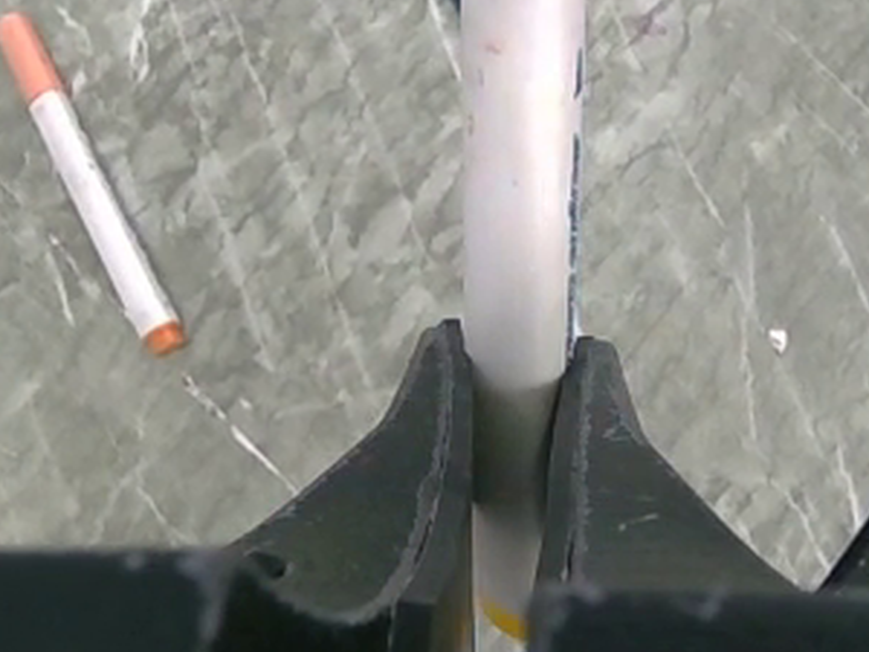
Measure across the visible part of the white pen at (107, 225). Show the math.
Real size: about 12.4 cm
Edge pixels: (4, 16), (169, 351)
Apparent size = sqrt((169 - 4)^2 + (351 - 16)^2) = 373 px
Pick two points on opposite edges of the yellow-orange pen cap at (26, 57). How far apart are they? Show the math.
Real size: about 2.8 cm
Edge pixels: (5, 15), (43, 90)
Apparent size = sqrt((43 - 5)^2 + (90 - 15)^2) = 84 px
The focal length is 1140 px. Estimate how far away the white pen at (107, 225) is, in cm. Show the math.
Distance = focal length * real size / apparent size = 1140 * 12.4 / 373 = 37.9 cm
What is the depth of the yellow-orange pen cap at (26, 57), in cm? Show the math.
Distance = focal length * real size / apparent size = 1140 * 2.8 / 84 = 38.0 cm
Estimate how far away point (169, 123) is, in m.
0.39
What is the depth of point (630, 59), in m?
0.46
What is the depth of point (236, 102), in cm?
39.9
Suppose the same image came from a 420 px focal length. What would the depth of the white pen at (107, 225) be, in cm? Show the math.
Distance = focal length * real size / apparent size = 420 * 12.4 / 373 = 14.0 cm
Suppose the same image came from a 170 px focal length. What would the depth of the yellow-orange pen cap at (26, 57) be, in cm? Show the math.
Distance = focal length * real size / apparent size = 170 * 2.8 / 84 = 5.7 cm
